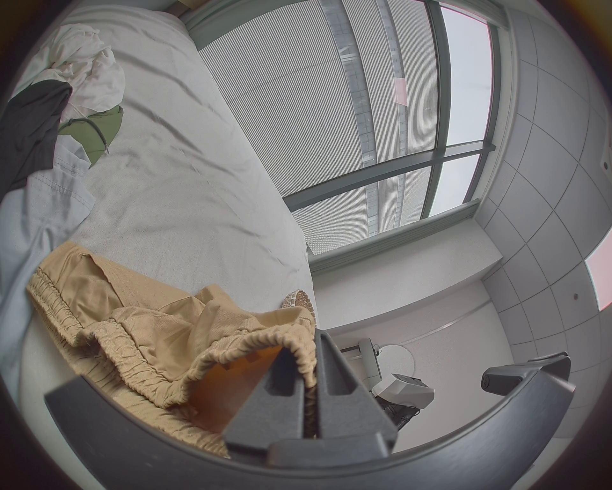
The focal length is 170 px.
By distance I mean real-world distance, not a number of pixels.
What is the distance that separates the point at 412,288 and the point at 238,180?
2131 millimetres

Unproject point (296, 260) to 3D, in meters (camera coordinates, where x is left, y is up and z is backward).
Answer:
(0.061, -0.102, -1.111)

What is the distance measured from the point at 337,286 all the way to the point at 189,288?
2018mm

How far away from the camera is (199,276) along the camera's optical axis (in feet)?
1.033

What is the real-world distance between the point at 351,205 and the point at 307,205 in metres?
0.482

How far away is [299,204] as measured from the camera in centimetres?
146.1

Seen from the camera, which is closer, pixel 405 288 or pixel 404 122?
pixel 404 122

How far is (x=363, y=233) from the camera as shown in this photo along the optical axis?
197.5cm

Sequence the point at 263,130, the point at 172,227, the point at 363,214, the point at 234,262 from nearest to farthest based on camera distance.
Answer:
the point at 172,227 < the point at 234,262 < the point at 263,130 < the point at 363,214

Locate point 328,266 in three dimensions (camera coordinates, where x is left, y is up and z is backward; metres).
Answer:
(-0.309, -0.277, -2.145)

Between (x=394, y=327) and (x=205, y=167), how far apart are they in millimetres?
2868

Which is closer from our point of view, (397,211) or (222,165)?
(222,165)

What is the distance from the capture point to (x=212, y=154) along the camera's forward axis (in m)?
0.478

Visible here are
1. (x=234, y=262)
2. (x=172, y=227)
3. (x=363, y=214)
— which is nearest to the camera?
(x=172, y=227)

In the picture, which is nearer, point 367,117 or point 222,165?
point 222,165

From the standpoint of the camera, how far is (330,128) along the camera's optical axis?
43.04 inches

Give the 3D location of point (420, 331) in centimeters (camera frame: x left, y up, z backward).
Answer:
(-175.0, -131.7, -200.5)

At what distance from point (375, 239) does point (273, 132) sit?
62.81 inches

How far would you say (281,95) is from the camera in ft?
2.802

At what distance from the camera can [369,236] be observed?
202.3 cm

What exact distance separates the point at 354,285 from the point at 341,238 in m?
0.650

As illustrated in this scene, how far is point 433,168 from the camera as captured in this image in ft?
4.555

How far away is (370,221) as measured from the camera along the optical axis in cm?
184.0
